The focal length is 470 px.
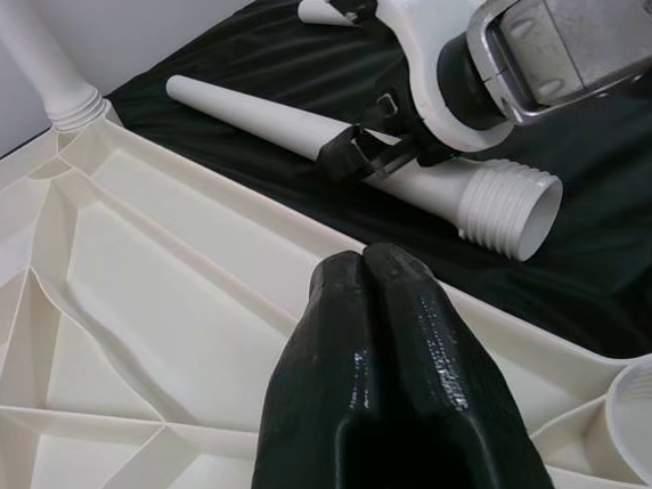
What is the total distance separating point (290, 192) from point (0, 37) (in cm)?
24.8

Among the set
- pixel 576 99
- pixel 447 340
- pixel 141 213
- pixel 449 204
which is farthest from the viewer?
pixel 141 213

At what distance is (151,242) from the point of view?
318mm

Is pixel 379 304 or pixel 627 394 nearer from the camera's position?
pixel 379 304

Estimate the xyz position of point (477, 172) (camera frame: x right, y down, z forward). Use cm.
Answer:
(8.1, -3.9, 24.5)

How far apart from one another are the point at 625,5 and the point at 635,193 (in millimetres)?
149

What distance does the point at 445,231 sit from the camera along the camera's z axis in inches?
10.77

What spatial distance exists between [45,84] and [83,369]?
24.9 centimetres

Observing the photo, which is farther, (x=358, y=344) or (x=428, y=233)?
(x=428, y=233)

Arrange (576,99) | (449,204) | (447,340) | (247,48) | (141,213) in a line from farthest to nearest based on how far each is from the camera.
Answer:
1. (247,48)
2. (141,213)
3. (449,204)
4. (576,99)
5. (447,340)

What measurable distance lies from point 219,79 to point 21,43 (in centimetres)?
19.2

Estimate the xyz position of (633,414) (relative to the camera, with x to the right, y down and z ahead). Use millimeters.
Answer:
(116, 64, 174)

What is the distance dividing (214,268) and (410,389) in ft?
0.749

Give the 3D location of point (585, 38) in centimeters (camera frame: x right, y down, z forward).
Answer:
(9.1, -7.2, 15.9)

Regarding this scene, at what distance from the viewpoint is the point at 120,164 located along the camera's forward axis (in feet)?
1.311

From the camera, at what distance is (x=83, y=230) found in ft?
1.162

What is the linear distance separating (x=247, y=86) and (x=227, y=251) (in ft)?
0.818

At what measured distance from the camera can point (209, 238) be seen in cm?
30.0

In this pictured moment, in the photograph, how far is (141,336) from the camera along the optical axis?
10.42 inches

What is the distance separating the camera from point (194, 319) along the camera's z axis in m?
0.263

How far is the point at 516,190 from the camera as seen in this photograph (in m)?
0.231

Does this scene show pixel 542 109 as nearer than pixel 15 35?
Yes

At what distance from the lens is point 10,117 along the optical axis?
42.5 cm
